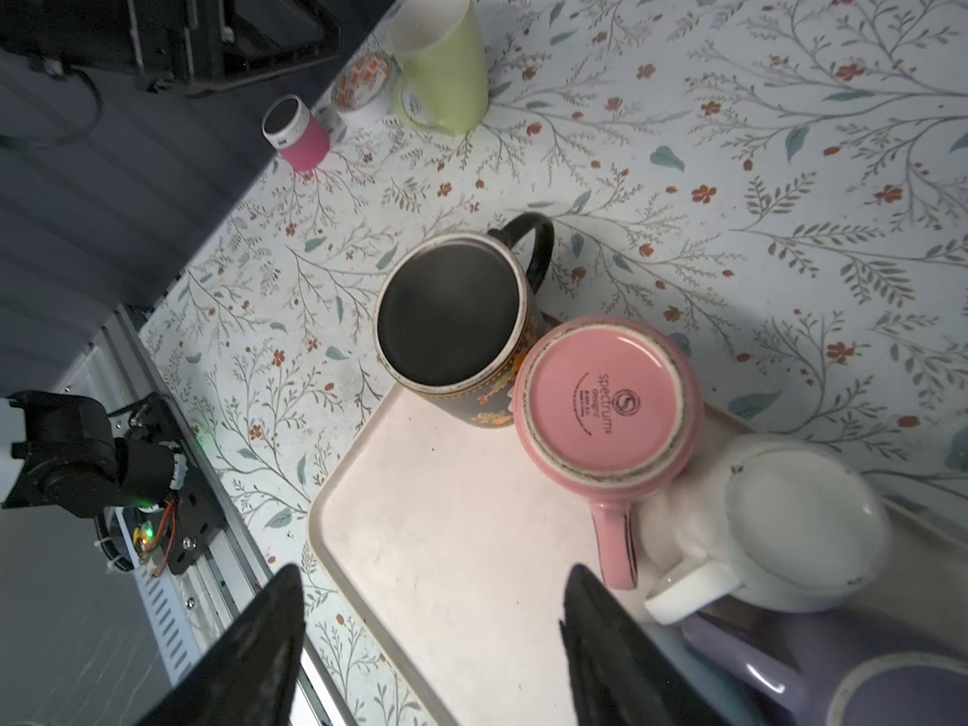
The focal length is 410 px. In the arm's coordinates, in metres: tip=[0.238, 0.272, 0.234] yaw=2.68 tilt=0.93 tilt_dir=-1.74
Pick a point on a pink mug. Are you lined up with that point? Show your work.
Pink mug: pixel (610, 409)
Where the gripper would land if it went straight down: (547, 554)
Gap right in the picture: about 0.051 m
Gap up in the picture: about 0.062 m
Picture right, in the arm's axes = (cos(yaw), sin(yaw)) = (cos(2.68), sin(2.68)) = (-0.895, 0.445)
Picture up, in the arm's axes = (-sin(yaw), cos(yaw)) = (-0.445, -0.895)
Move = gap right * picture right + gap up * picture up = 0.051 * (-0.895, 0.445) + 0.062 * (-0.445, -0.895) = (-0.073, -0.033) m
Goal = tip + move = (0.238, 0.272) + (-0.073, -0.033) = (0.165, 0.239) m
Distance to move = sqrt((-0.073)^2 + (-0.033)^2) = 0.080 m
Lined up (within 0.02 m)? 0.080 >= 0.02, so no
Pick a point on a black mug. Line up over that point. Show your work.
Black mug: pixel (457, 316)
Where the gripper would land if it went straight down: (547, 554)
Gap right in the picture: about -0.025 m
Gap up in the picture: about 0.126 m
Picture right, in the arm's axes = (cos(yaw), sin(yaw)) = (cos(2.68), sin(2.68)) = (-0.895, 0.445)
Picture up, in the arm's axes = (-sin(yaw), cos(yaw)) = (-0.445, -0.895)
Move = gap right * picture right + gap up * picture up = -0.025 * (-0.895, 0.445) + 0.126 * (-0.445, -0.895) = (-0.034, -0.124) m
Goal = tip + move = (0.238, 0.272) + (-0.034, -0.124) = (0.204, 0.148) m
Distance to move = sqrt((-0.034)^2 + (-0.124)^2) = 0.129 m
Lined up before the move (within 0.02 m)? 0.129 >= 0.02, so no
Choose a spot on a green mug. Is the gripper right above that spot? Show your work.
Green mug: pixel (457, 77)
Where the gripper would land if it went straight down: (547, 554)
Gap right in the picture: about -0.029 m
Gap up in the picture: about 0.386 m
Picture right, in the arm's axes = (cos(yaw), sin(yaw)) = (cos(2.68), sin(2.68)) = (-0.895, 0.445)
Picture up, in the arm's axes = (-sin(yaw), cos(yaw)) = (-0.445, -0.895)
Move = gap right * picture right + gap up * picture up = -0.029 * (-0.895, 0.445) + 0.386 * (-0.445, -0.895) = (-0.146, -0.358) m
Goal = tip + move = (0.238, 0.272) + (-0.146, -0.358) = (0.092, -0.086) m
Distance to move = sqrt((-0.146)^2 + (-0.358)^2) = 0.387 m
Lined up (within 0.02 m)? 0.387 >= 0.02, so no
